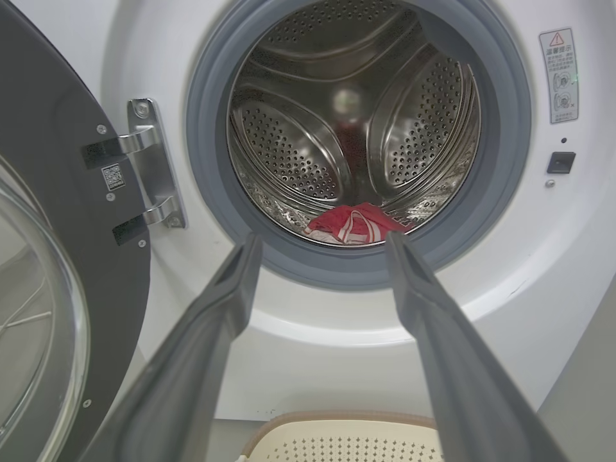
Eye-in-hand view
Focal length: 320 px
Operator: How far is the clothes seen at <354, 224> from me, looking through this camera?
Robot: approx. 552 millimeters
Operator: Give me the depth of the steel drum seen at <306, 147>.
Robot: approx. 741 millimeters
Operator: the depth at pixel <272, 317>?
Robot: approx. 433 millimeters
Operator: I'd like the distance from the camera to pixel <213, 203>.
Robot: approx. 357 millimeters
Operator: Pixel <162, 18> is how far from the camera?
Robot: approx. 270 millimeters
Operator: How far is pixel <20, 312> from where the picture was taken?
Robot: approx. 255 millimeters
